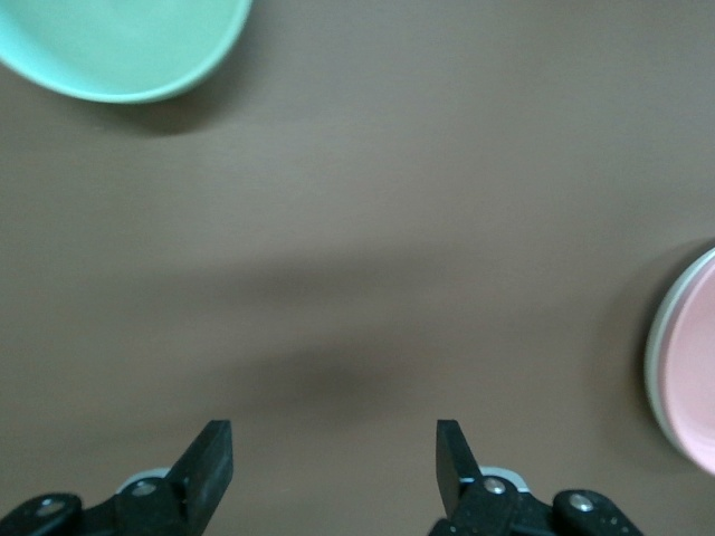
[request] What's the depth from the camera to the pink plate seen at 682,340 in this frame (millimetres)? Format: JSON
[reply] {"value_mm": 342}
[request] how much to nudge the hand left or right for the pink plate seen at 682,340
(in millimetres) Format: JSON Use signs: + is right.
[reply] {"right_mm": 266}
